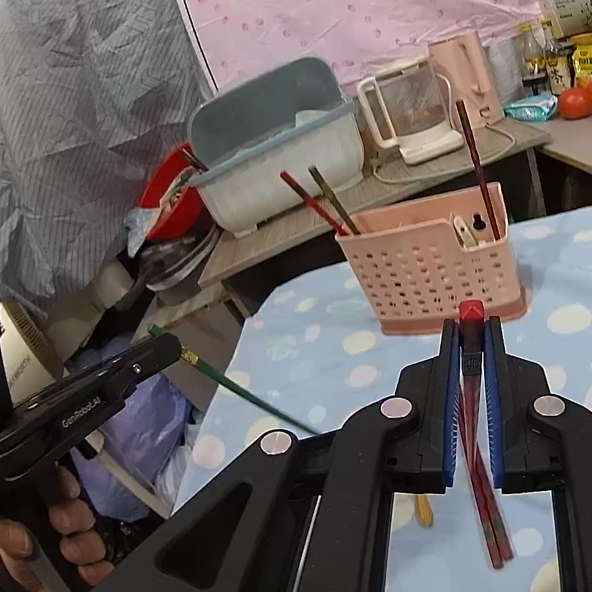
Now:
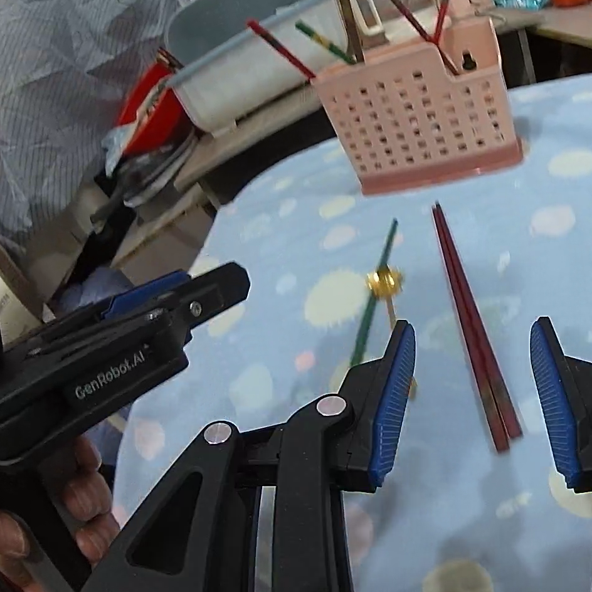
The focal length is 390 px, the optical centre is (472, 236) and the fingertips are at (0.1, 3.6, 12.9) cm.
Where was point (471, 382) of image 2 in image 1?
[476, 517]
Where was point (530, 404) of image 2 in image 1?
[519, 535]
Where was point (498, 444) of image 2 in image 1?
[495, 563]
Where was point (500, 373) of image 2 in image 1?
[498, 511]
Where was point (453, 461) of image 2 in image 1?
[460, 573]
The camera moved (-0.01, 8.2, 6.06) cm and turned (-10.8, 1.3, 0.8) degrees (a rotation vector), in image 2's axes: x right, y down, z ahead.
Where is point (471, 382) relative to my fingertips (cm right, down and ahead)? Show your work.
Match in image 1: (476, 517)
Lens distortion: too large to triangulate
Depth by eye ≈ 22.6 cm
Right of the camera ≈ -0.1 cm
Down from the camera ≈ 8.9 cm
Offset = (right, down, depth) - fingertips = (-0.1, 8.9, 22.6) - (0.1, 3.6, 12.9) = (-0.2, 5.3, 9.7) cm
Would the fingertips close on that exact spot? no
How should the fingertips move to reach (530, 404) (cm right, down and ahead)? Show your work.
Match in image 1: (519, 535)
Lens distortion: too large to triangulate
Depth by eye ≈ 20.5 cm
Right of the camera ≈ 3.3 cm
Down from the camera ≈ 9.6 cm
Offset = (right, down, depth) - fingertips = (3.3, 9.6, 20.5) - (0.1, 3.6, 12.9) = (3.2, 6.0, 7.6) cm
Would the fingertips close on that exact spot? no
